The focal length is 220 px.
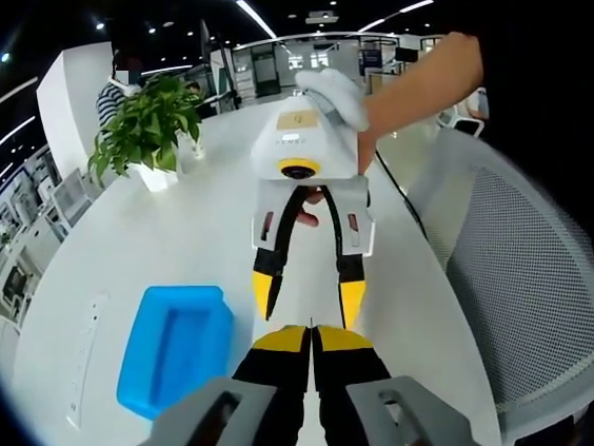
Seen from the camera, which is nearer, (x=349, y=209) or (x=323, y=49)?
(x=349, y=209)

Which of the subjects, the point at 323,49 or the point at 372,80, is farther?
the point at 323,49

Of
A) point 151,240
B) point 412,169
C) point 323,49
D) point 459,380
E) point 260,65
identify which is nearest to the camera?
point 459,380

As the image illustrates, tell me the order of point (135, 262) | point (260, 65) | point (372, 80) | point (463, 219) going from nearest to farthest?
point (463, 219)
point (135, 262)
point (372, 80)
point (260, 65)

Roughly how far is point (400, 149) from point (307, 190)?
2738mm

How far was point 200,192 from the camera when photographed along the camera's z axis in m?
0.528

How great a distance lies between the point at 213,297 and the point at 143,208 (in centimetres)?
47.8

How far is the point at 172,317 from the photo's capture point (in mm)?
255

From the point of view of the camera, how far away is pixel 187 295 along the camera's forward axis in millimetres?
238

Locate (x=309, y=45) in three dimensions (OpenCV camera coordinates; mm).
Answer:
(236, -4624, 4455)

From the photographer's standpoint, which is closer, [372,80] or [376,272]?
[376,272]

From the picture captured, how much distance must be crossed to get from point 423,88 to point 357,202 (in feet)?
0.530

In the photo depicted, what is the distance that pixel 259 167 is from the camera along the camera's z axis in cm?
14.9

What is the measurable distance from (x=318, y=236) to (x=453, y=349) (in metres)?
0.248

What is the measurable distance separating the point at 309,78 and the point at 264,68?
640.2cm

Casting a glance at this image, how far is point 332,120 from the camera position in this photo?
0.431 ft

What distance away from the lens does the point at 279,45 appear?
4497 millimetres

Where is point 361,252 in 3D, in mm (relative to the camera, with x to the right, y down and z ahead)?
(52, 24, 171)

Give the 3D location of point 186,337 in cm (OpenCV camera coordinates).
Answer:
(-14.3, 14.5, 23.2)

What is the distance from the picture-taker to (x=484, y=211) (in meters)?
0.214

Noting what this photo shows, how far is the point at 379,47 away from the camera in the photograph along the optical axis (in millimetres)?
4098

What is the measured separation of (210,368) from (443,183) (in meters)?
0.391

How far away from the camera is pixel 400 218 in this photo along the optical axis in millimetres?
340
